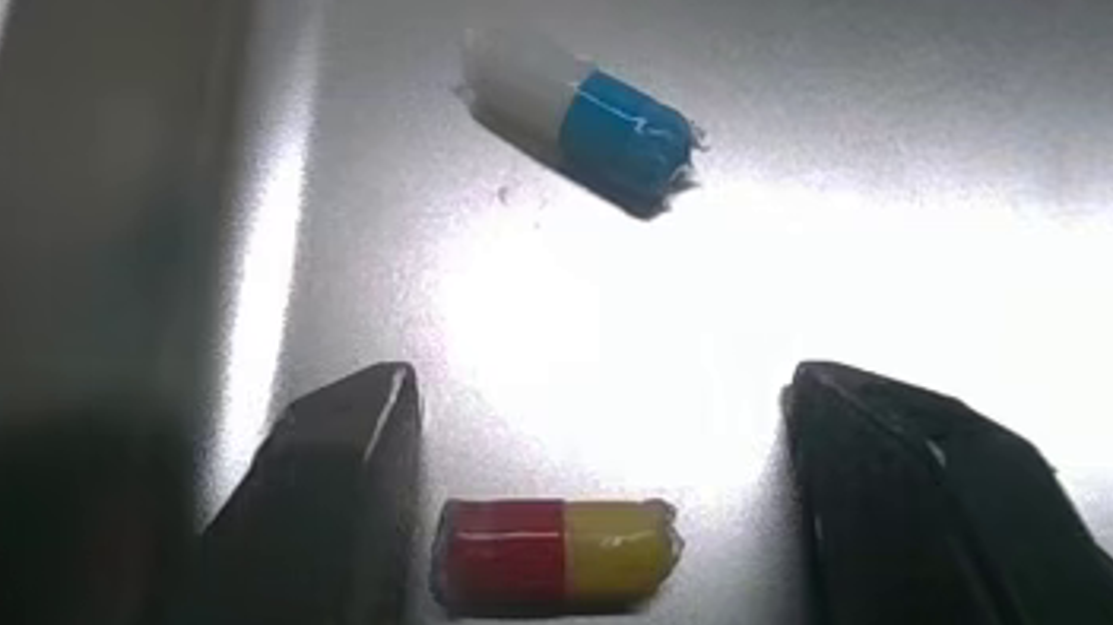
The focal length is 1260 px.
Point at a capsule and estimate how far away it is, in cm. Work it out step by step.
Location: (508, 553)
Endpoints: (435, 559), (676, 555)
Apparent size = sqrt((676 - 435)^2 + (559 - 555)^2) = 241 px
Physical size: about 1.9 cm
Depth = focal length * physical size / apparent size = 1260 * 1.9 / 241 = 9.9 cm
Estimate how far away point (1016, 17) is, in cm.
11.9
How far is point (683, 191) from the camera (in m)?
0.113
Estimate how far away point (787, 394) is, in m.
0.107
